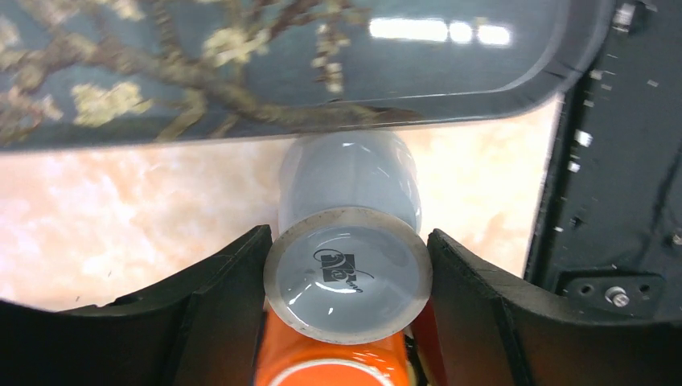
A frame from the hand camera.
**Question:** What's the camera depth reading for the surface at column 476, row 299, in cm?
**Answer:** 8.7 cm, roughly.

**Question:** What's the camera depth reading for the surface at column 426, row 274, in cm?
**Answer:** 12.8 cm, roughly.

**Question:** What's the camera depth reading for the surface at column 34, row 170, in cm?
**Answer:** 21.7 cm, roughly.

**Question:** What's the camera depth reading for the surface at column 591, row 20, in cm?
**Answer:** 16.7 cm, roughly.

